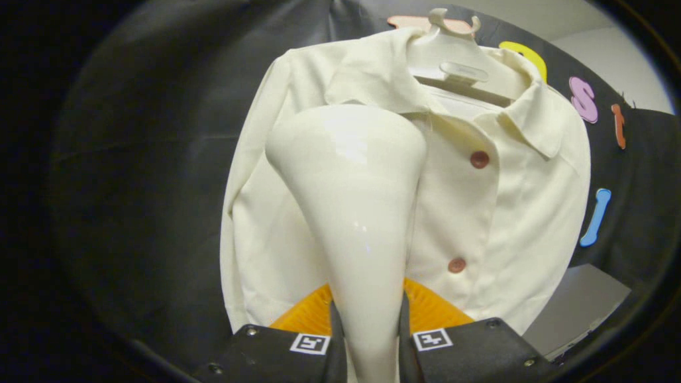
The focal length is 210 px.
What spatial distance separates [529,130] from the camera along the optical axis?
0.134 meters

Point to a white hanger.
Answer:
[450,63]

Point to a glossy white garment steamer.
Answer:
[354,205]

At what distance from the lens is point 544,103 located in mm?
126

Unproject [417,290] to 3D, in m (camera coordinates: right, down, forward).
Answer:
(0.044, 0.070, 0.110)

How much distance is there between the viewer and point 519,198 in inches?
5.93

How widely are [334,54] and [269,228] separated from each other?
0.226 meters

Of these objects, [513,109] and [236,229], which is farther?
[236,229]

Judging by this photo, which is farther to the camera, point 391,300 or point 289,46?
point 289,46

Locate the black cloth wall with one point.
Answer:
[156, 172]

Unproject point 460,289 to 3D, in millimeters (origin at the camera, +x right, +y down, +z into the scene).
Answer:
(103, 104, 151)

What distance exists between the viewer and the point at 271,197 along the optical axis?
21.0cm

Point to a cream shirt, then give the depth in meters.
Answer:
(513, 218), 0.154 meters

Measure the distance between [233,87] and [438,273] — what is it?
1.632ft

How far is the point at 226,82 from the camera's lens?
33.5cm

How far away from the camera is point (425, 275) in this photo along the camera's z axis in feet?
0.551

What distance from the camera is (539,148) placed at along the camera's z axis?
0.135 metres

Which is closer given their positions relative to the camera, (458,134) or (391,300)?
(391,300)

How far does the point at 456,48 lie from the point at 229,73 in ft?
1.360

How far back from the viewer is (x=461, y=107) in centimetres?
15.8

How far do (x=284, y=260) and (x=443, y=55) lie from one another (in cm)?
30.2
